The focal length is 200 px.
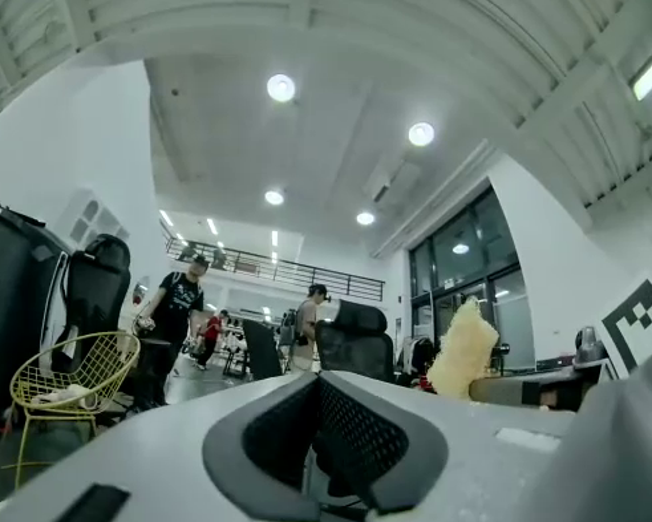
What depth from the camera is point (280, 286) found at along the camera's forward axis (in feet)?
18.627

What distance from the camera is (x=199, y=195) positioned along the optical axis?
5784 mm

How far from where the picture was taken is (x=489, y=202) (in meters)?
3.863

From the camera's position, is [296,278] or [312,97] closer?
[312,97]

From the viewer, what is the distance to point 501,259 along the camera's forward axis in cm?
331.9

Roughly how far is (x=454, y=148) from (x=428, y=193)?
134.0 centimetres

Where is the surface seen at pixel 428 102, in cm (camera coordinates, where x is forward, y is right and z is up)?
(342.7, 217.2, 334.8)

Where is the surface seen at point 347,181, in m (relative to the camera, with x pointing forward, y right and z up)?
(5.450, 0.602, 2.236)

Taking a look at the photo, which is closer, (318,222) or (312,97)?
(312,97)

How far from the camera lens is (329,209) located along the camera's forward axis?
20.851 feet

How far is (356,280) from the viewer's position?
646.0cm

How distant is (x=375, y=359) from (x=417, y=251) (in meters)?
5.583

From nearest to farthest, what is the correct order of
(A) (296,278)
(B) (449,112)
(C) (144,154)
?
(C) (144,154), (B) (449,112), (A) (296,278)

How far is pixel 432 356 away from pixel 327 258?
414.2 cm

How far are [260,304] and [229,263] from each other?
5.561 ft

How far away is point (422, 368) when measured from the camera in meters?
3.967

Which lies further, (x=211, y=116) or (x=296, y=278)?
(x=296, y=278)

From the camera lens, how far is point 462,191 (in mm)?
4151

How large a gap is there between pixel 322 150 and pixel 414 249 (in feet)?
12.984

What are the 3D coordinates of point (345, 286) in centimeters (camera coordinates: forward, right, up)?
(632.3, 63.3, -80.1)

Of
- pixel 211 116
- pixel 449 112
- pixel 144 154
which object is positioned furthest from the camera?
pixel 211 116

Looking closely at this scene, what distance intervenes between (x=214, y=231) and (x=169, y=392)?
5345 mm

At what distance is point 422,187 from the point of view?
5027 millimetres
